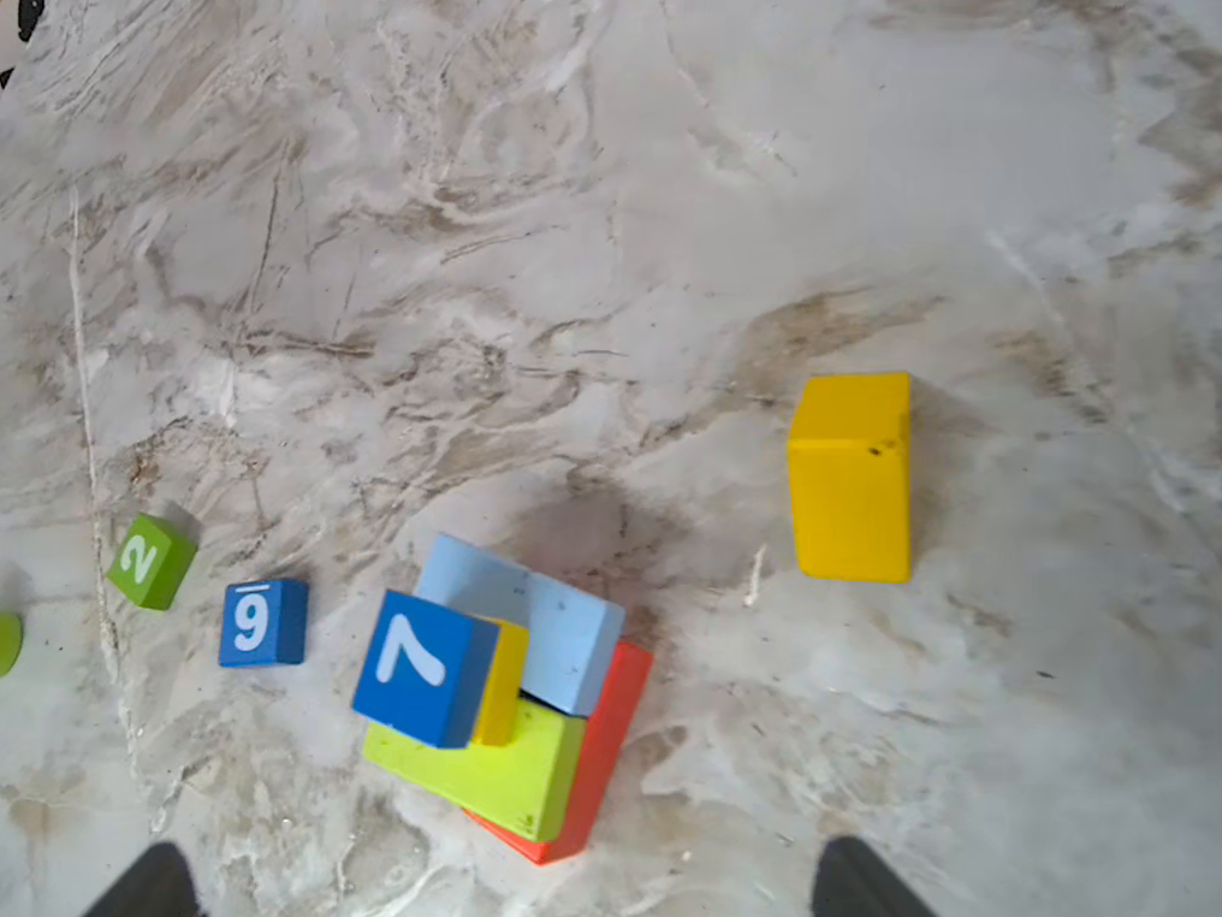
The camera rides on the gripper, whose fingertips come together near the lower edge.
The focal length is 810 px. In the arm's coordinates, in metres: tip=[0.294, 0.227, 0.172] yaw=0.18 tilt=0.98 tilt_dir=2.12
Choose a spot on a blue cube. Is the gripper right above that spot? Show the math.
Blue cube: at (429, 645)
Where the gripper would land: (768, 836)
Error right in the image ≈ -0.061 m
Error up in the image ≈ 0.043 m
Image right, in the arm's axes = (cos(yaw), sin(yaw)) = (cos(0.18), sin(0.18)) = (0.984, 0.179)
Image up, in the arm's axes = (-sin(yaw), cos(yaw)) = (-0.179, 0.984)
Move = error right · image right + error up · image up = -0.061 · (0.984, 0.179) + 0.043 · (-0.179, 0.984) = (-0.068, 0.031) m
New position = tip + move = (0.294, 0.227) + (-0.068, 0.031) = (0.226, 0.258) m
Length of the move = √((-0.068)² + 0.031²) = 0.075 m
Lined up (within 0.02 m)? 0.075 ≥ 0.02, so no
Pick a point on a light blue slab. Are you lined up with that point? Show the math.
Light blue slab: at (574, 625)
Where the gripper would land: (768, 836)
Error right in the image ≈ -0.035 m
Error up in the image ≈ 0.050 m
Image right, in the arm's axes = (cos(yaw), sin(yaw)) = (cos(0.18), sin(0.18)) = (0.984, 0.179)
Image up, in the arm's axes = (-sin(yaw), cos(yaw)) = (-0.179, 0.984)
Move = error right · image right + error up · image up = -0.035 · (0.984, 0.179) + 0.050 · (-0.179, 0.984) = (-0.043, 0.043) m
New position = tip + move = (0.294, 0.227) + (-0.043, 0.043) = (0.251, 0.270) m
Length of the move = √((-0.043)² + 0.043²) = 0.061 m
Lined up (within 0.02 m)? 0.061 ≥ 0.02, so no
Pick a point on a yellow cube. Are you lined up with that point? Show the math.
Yellow cube: at (847, 439)
Where the gripper would land: (768, 836)
Error right in the image ≈ 0.039 m
Error up in the image ≈ 0.091 m
Image right, in the arm's axes = (cos(yaw), sin(yaw)) = (cos(0.18), sin(0.18)) = (0.984, 0.179)
Image up, in the arm's axes = (-sin(yaw), cos(yaw)) = (-0.179, 0.984)
Move = error right · image right + error up · image up = 0.039 · (0.984, 0.179) + 0.091 · (-0.179, 0.984) = (0.022, 0.097) m
New position = tip + move = (0.294, 0.227) + (0.022, 0.097) = (0.316, 0.324) m
Length of the move = √(0.022² + 0.097²) = 0.099 m
Lined up (within 0.02 m)? 0.099 ≥ 0.02, so no
